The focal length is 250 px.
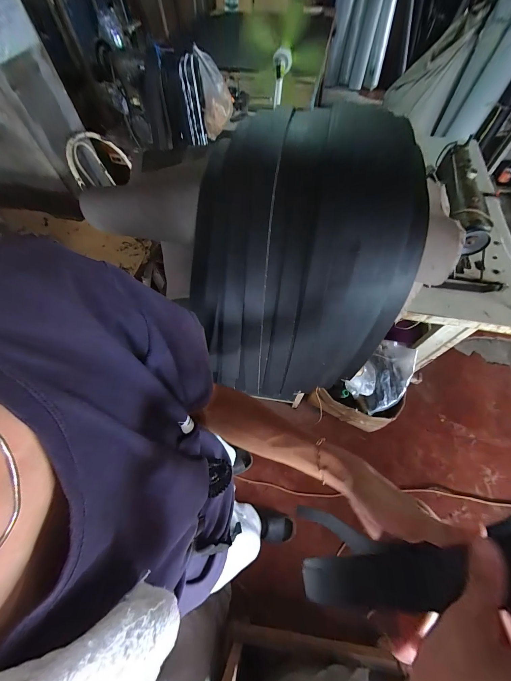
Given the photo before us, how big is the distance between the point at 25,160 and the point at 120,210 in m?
1.162

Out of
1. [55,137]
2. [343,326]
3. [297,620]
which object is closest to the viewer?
[343,326]

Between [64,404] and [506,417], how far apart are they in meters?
2.141

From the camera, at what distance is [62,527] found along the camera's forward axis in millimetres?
171

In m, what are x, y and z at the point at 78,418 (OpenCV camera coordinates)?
(-0.126, 0.056, 0.182)

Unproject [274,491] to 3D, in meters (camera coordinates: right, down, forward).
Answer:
(0.098, 0.765, 1.286)

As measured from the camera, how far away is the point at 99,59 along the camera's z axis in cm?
129.9

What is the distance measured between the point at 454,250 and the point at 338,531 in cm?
123.1

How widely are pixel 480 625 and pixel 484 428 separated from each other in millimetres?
1790

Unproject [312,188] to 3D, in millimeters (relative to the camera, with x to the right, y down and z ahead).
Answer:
(129, -348, 582)

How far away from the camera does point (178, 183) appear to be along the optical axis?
0.617 meters

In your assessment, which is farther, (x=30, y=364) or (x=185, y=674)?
(x=185, y=674)

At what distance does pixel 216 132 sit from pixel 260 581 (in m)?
2.209

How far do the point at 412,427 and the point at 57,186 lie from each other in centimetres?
226.4

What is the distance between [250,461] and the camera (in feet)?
4.451

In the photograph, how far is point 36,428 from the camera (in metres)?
0.163

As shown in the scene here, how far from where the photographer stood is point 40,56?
3.418 ft

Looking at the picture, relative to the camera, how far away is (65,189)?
47.94 inches

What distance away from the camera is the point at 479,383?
158.4 cm

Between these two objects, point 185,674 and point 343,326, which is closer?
point 343,326

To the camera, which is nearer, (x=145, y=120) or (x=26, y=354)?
(x=26, y=354)

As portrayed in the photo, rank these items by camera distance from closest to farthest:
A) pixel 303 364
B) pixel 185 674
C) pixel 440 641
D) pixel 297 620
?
pixel 440 641 → pixel 303 364 → pixel 185 674 → pixel 297 620

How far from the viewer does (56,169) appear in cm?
116.5
